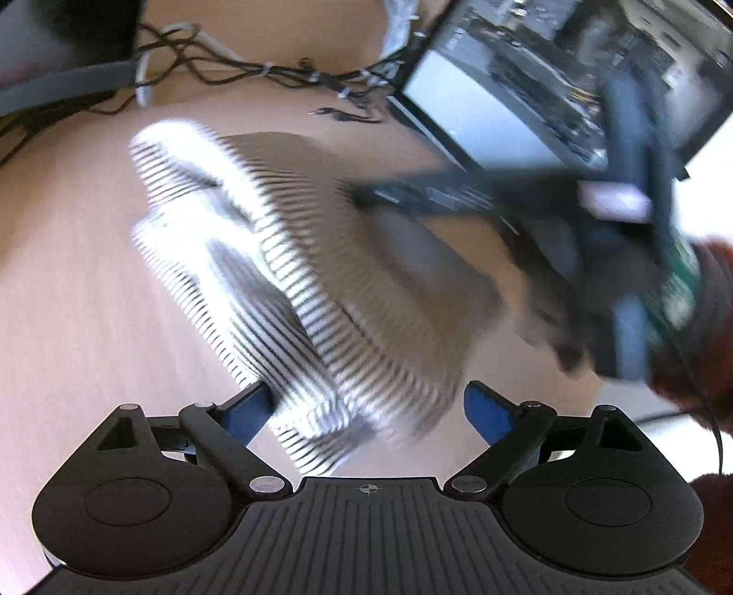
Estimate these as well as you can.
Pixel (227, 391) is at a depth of 0.18 metres.
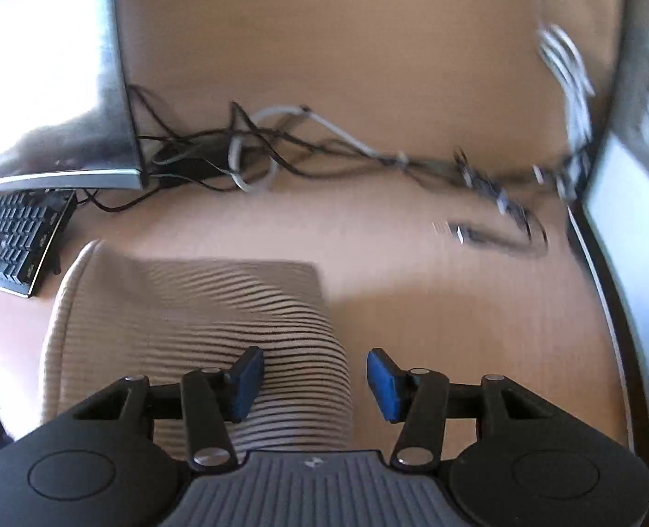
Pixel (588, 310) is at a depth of 0.24 metres.
